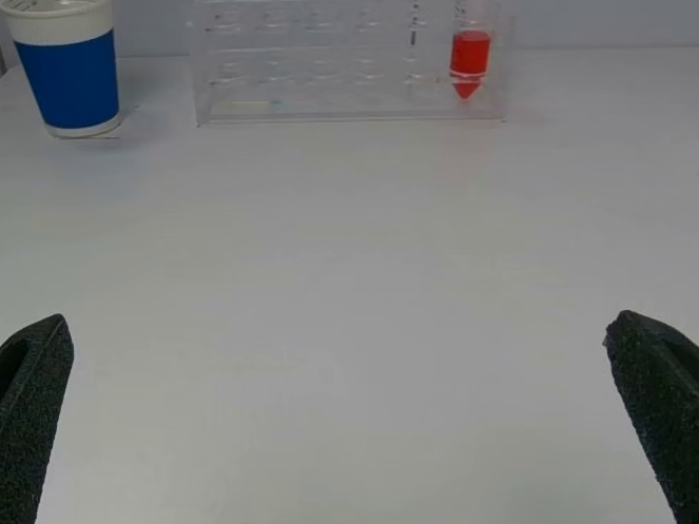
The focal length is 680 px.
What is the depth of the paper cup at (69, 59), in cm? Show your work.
Real span ≈ 6.5 cm
Endpoints: (22, 63), (114, 57)
Span in the image = √((114 − 22)² + (63 − 57)²) = 92 px
Distance from the camera = focal length × real span ÷ span in the image = 680 × 6.5 ÷ 92 = 48.0 cm
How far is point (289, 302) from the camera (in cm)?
35.4
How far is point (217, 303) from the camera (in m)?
0.36
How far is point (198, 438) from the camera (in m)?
0.29
